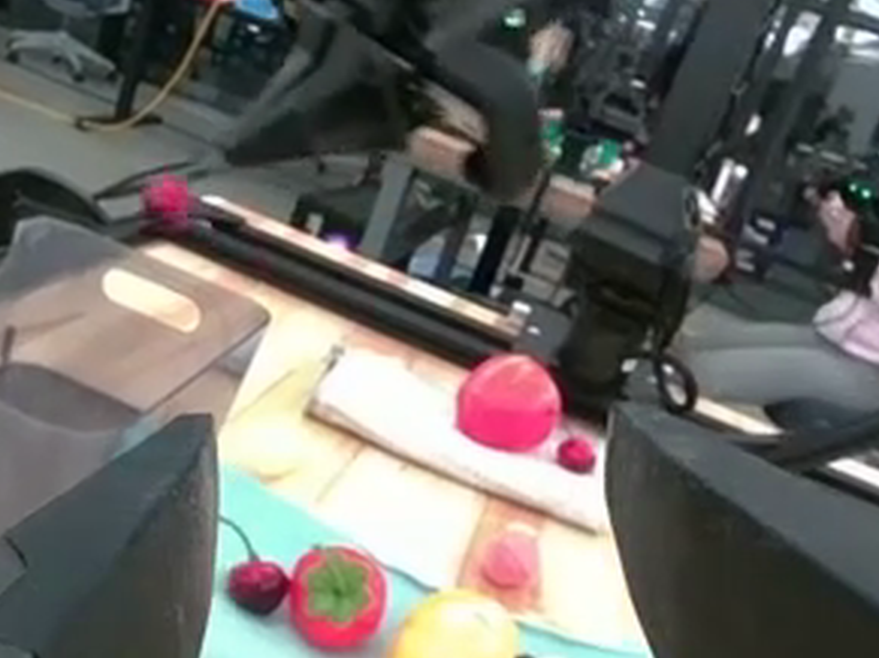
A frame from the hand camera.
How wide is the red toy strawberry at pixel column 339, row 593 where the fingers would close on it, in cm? About 3.6 cm across.
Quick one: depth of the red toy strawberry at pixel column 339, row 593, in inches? It's roughly 14.8 in from the lens.
